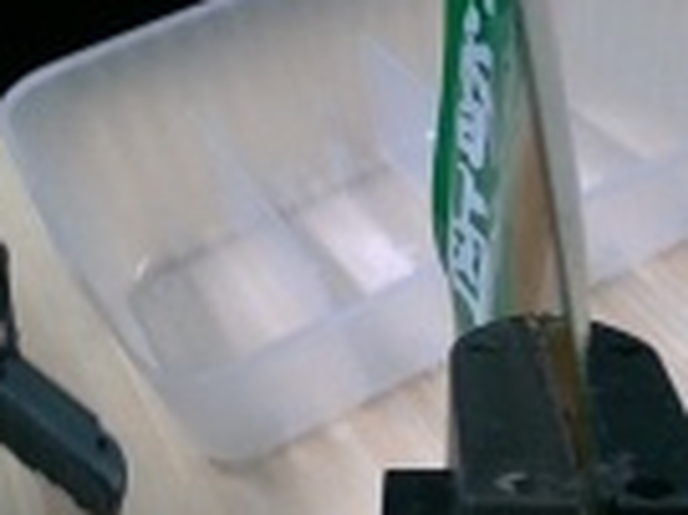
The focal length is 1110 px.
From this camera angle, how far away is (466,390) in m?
0.094

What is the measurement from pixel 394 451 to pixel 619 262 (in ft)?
0.351

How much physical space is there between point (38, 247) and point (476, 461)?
1.444ft

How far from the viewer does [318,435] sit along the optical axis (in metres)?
0.374

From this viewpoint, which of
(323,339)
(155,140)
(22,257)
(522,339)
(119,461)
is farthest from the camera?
(22,257)

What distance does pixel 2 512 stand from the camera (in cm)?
37.8

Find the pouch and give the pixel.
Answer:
(491, 43)

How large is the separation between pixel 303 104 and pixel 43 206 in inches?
5.47

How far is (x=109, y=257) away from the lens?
444mm

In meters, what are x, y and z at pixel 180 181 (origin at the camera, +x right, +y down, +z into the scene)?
(-0.064, -0.030, 0.451)

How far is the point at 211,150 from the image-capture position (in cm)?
45.1

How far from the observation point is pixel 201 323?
432mm

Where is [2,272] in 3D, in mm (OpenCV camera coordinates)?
(-80, 4, 268)

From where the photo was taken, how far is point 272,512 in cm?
35.2

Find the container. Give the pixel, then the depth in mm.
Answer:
(374, 196), 470 mm

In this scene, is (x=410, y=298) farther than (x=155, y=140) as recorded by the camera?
No

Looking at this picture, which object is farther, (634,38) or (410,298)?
(634,38)

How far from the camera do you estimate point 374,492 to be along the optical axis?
1.143ft

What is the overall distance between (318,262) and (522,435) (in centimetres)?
36.3
